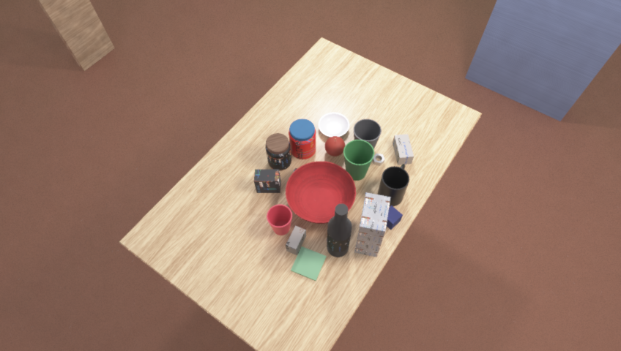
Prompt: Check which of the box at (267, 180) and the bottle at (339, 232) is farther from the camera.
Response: box

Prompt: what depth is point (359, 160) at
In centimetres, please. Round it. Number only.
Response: 130

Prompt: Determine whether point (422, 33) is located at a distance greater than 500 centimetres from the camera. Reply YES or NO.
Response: NO

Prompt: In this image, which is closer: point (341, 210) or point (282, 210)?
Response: point (341, 210)

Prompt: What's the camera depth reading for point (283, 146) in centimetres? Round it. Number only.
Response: 123

